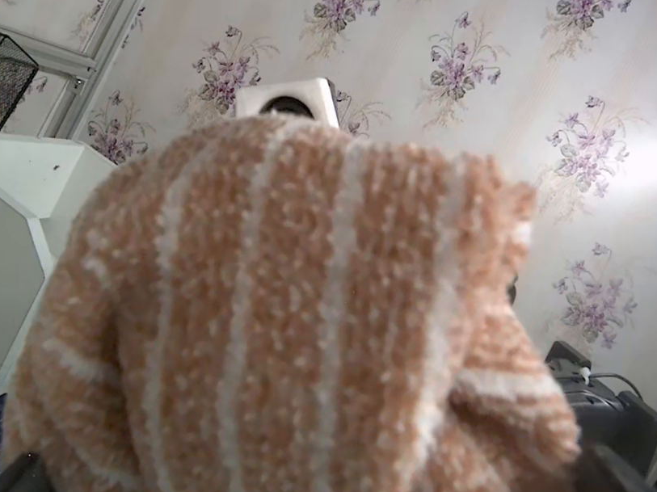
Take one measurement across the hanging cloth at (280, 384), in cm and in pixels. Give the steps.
Real size ≈ 8.9 cm
Edge pixels: (10, 384), (557, 384)
Size in pixels = 557 - 10 = 547 px
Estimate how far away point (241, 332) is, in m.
0.078
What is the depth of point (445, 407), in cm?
8.5
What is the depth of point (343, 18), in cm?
87.5
